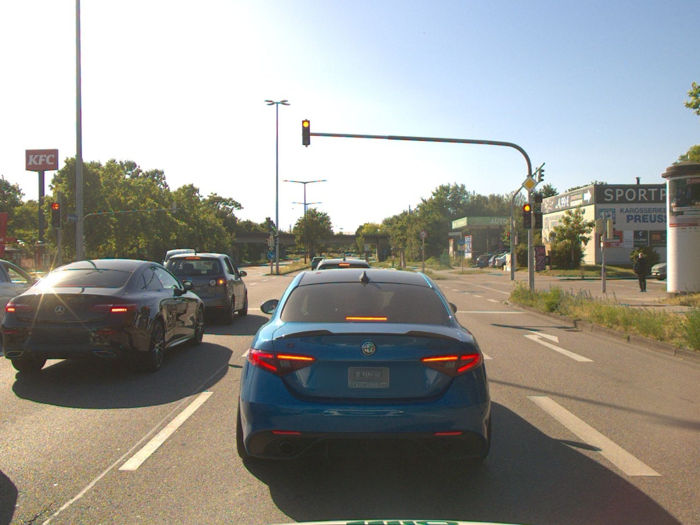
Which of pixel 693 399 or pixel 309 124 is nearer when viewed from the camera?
pixel 693 399

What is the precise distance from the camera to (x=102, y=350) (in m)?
8.48

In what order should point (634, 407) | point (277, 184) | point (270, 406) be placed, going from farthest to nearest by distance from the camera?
point (277, 184), point (634, 407), point (270, 406)

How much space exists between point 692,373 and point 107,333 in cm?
786

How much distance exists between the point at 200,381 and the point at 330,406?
4.51 metres

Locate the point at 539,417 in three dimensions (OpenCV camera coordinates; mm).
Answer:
(1883, 1469, 6993)

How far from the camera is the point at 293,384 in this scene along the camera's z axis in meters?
4.62

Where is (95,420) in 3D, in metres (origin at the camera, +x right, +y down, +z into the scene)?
(-2.40, 1.42, 6.71)

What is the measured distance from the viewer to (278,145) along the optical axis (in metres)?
61.5

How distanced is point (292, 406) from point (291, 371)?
0.23 m

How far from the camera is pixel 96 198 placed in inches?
2796

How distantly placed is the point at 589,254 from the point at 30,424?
179 ft

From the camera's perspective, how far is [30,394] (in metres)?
8.06

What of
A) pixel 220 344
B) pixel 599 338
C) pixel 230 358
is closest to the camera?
pixel 230 358

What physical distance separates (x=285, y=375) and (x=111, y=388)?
4.43 metres

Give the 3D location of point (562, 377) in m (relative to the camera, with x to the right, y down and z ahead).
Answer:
(2.85, 1.47, 9.40)

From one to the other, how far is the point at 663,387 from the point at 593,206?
49117mm

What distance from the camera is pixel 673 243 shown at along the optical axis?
22.6m

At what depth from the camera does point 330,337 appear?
456 centimetres

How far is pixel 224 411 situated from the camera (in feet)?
23.4

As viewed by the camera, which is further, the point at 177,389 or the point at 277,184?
the point at 277,184

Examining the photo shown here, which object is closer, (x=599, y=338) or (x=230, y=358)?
(x=230, y=358)

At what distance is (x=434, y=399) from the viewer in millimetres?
4551
